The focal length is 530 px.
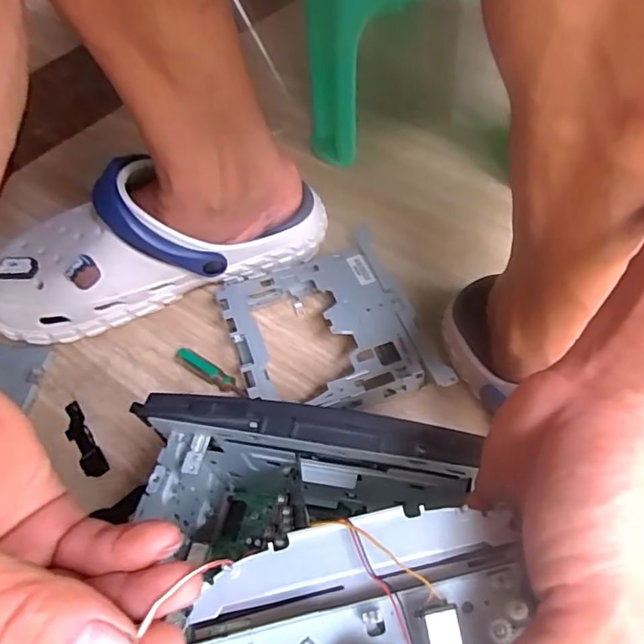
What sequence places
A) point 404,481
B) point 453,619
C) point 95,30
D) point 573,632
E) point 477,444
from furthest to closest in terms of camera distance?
1. point 95,30
2. point 404,481
3. point 477,444
4. point 453,619
5. point 573,632

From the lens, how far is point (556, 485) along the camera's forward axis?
5.82 inches

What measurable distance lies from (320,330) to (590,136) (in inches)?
11.73

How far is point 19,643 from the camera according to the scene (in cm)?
14.1

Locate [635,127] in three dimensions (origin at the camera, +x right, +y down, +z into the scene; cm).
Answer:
(10.8, -6.5, 18.0)

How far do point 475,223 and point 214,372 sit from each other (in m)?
0.28

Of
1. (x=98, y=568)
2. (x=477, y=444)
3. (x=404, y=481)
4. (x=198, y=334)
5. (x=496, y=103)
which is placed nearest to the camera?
(x=98, y=568)

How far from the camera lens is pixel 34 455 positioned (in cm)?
20.4

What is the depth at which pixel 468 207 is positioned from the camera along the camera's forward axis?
0.54 metres

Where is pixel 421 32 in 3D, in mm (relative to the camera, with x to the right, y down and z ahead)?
(133, -351, 717)

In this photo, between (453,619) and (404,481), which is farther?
(404,481)

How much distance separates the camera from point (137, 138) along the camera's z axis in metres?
0.73

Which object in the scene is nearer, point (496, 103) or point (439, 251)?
point (439, 251)

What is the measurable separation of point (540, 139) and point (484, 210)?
33.0 cm

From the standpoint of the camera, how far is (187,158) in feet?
1.27

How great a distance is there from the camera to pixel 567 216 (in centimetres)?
23.0

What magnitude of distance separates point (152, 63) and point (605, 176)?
245 mm

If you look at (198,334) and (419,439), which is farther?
(198,334)

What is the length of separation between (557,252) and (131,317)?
36.4 centimetres

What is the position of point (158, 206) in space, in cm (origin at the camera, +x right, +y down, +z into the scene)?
(-11.3, -7.8, 43.0)

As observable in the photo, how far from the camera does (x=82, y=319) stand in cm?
46.5

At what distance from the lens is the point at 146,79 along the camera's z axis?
0.34m

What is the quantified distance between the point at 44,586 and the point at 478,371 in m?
0.28
